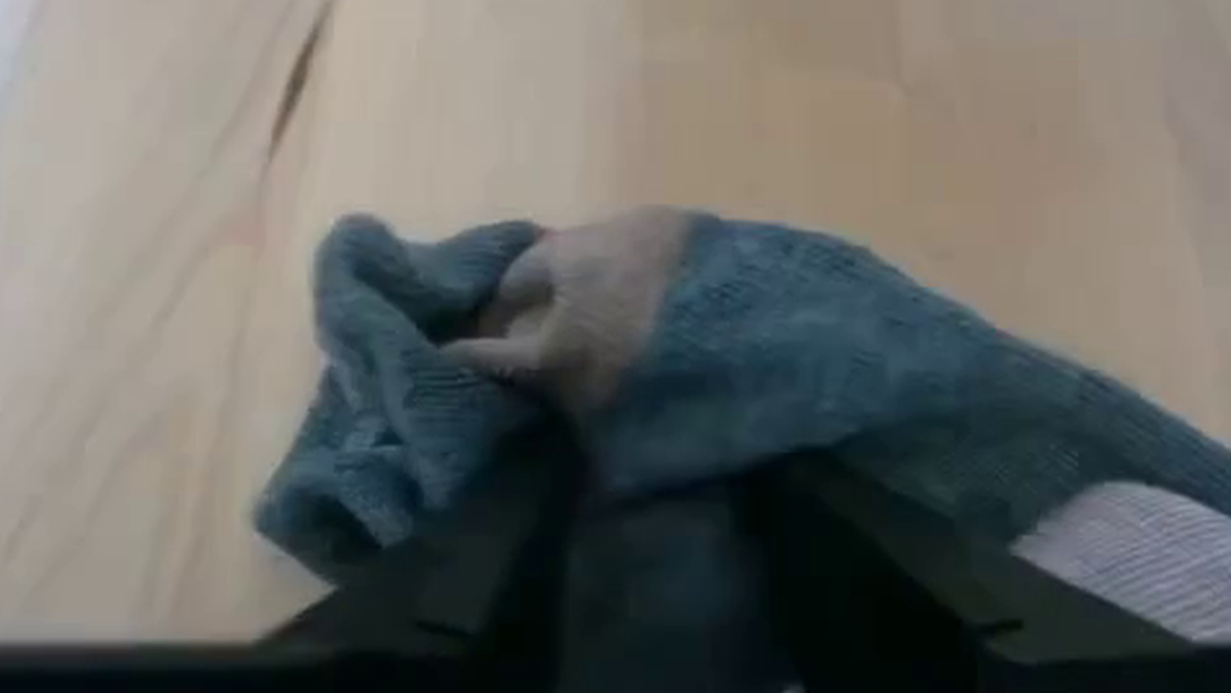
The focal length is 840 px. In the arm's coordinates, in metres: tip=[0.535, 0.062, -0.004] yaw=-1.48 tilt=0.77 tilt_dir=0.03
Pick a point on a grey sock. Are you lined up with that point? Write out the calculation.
Grey sock: pixel (609, 378)
Where the gripper would land if it went straight down: (662, 481)
Error right in the picture ≈ -0.008 m
Error up in the picture ≈ 0.009 m
Picture right, in the arm's axes = (cos(yaw), sin(yaw)) = (cos(-1.48), sin(-1.48)) = (0.091, -0.996)
Picture up, in the arm's axes = (-sin(yaw), cos(yaw)) = (0.996, 0.091)
Move = error right × picture right + error up × picture up = -0.008 × (0.091, -0.996) + 0.009 × (0.996, 0.091) = (0.008, 0.009) m
Goal = tip + move = (0.535, 0.062) + (0.008, 0.009) = (0.543, 0.071) m
Length of the move = √(0.008² + 0.009²) = 0.012 m
Lined up (within 0.02 m)? 0.012 < 0.02, so yes
